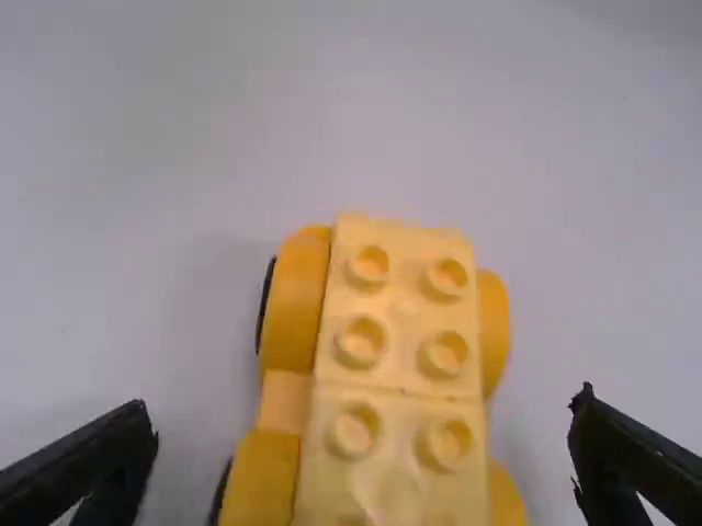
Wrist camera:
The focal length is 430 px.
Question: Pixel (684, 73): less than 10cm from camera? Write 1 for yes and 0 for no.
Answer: 0

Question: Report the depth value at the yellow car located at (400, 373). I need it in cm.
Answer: 7.9

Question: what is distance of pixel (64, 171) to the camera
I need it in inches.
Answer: 5.3

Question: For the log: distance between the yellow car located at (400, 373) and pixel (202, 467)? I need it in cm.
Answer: 5.7

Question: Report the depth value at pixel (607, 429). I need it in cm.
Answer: 8.1

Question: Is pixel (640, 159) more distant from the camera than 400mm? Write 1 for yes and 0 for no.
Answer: 0

